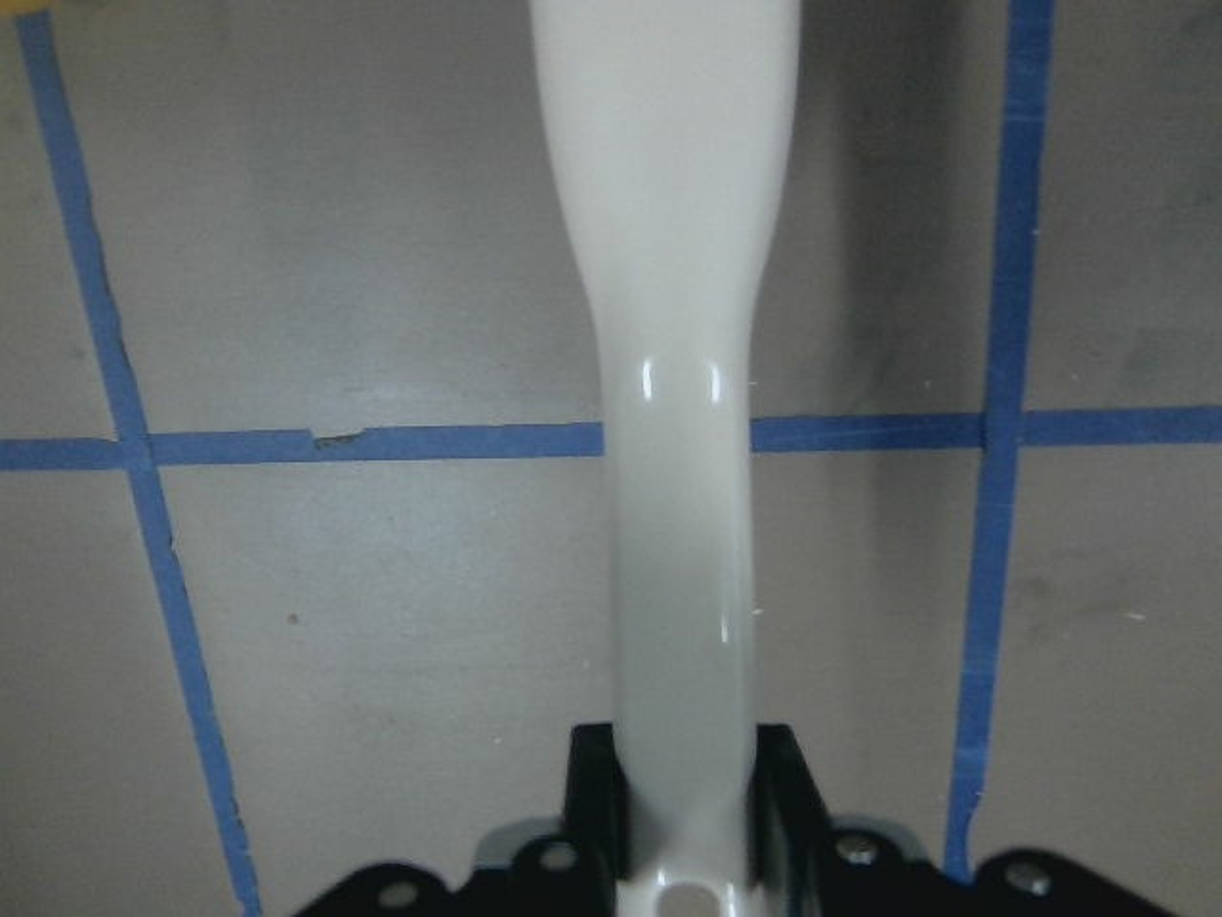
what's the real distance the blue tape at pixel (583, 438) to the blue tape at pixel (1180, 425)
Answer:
15.6 cm
